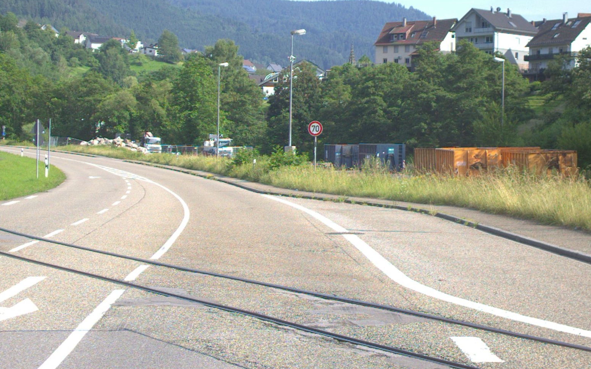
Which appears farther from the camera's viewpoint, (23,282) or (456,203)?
(456,203)

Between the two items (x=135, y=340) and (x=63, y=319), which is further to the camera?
(x=63, y=319)

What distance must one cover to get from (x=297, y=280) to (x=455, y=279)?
1932mm

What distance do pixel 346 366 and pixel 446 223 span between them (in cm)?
2029

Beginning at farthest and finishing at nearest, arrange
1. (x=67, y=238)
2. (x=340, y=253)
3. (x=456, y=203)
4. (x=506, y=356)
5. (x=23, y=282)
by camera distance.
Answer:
(x=456, y=203) → (x=67, y=238) → (x=340, y=253) → (x=23, y=282) → (x=506, y=356)

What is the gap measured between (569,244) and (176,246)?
6441 mm

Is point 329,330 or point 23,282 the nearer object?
point 329,330

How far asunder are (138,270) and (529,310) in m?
5.74

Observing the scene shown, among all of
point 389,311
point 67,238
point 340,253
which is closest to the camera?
point 389,311

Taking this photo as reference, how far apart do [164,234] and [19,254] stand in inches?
215

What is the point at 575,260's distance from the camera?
19.0 metres

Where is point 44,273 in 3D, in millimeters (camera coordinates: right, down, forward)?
(-3096, 1101, 16192)

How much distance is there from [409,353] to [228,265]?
7.79 m

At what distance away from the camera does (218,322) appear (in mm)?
11475

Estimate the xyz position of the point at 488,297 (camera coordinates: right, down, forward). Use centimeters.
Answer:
(204, 118, 1388)

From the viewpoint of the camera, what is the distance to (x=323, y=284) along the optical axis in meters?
14.9

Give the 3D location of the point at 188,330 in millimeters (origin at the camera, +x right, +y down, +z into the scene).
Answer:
(-901, 1224, 11015)

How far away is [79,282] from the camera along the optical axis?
15212 millimetres

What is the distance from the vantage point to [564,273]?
16978 millimetres

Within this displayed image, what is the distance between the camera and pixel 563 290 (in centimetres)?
1471

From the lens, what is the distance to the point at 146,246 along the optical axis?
21.6 metres

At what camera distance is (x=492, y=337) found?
10791mm

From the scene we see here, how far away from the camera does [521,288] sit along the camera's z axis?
14808 millimetres
